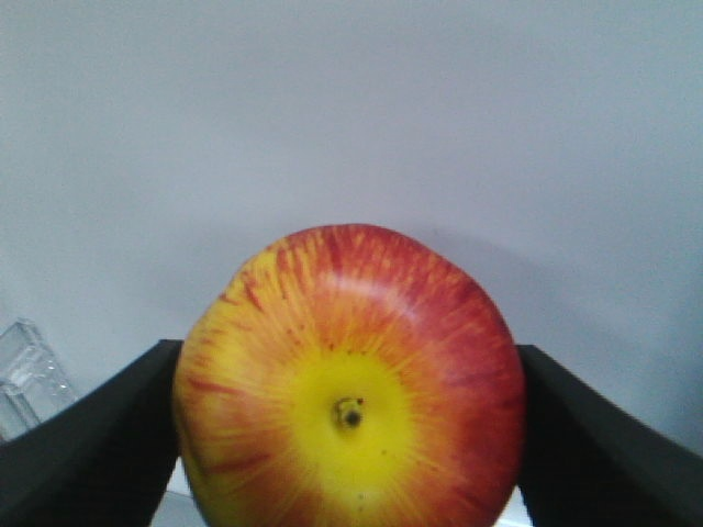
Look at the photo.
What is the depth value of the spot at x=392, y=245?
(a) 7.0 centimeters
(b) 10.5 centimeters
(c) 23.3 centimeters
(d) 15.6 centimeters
(b)
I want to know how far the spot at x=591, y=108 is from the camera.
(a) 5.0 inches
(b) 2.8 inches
(a)
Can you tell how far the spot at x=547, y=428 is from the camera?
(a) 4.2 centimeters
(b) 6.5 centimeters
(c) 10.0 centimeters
(c)
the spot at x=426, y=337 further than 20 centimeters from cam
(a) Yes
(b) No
(b)
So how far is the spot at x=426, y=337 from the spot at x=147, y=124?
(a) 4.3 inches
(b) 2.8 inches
(a)
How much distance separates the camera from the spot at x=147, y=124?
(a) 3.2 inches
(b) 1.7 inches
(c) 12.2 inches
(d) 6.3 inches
(d)
